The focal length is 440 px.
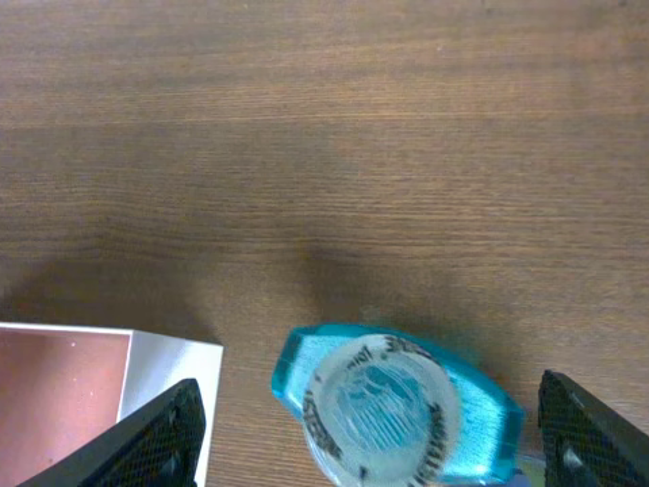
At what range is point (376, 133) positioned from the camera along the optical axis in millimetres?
301

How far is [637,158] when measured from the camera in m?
0.263

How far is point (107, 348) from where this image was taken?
28.8 centimetres

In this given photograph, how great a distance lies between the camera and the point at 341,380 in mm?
91

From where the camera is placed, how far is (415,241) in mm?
273

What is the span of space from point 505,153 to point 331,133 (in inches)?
4.63

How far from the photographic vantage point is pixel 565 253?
0.254 m

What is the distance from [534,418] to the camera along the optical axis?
0.232 m

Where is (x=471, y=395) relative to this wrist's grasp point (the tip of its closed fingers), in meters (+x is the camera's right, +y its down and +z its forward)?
(0.036, 0.009, 0.028)

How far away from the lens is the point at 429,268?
0.876 feet

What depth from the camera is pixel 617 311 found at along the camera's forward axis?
0.785 feet

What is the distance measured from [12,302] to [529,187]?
1.161 ft

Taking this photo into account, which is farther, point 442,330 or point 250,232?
point 250,232

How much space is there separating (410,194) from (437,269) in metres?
0.053

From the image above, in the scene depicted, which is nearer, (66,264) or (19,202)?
(66,264)

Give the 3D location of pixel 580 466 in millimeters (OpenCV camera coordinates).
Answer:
(46, 40, 75)

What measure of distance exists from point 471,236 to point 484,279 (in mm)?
28

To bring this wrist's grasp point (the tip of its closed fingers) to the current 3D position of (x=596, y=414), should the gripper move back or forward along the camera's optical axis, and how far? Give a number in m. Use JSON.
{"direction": "back", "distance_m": 0.023}

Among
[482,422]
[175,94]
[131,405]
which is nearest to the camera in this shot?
[482,422]

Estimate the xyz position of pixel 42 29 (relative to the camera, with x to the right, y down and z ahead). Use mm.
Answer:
(-240, -183, 388)

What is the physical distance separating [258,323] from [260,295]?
18 mm

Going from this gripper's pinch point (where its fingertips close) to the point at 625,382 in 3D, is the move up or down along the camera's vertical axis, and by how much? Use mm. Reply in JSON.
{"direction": "down", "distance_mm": 42}

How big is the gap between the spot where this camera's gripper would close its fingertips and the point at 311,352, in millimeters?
42

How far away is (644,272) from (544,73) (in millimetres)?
147

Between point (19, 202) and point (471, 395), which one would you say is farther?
point (19, 202)

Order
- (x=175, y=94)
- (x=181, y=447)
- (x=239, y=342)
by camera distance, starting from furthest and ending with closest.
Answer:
(x=175, y=94)
(x=239, y=342)
(x=181, y=447)

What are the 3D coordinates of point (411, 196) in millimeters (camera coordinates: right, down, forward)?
(57, -30, 282)
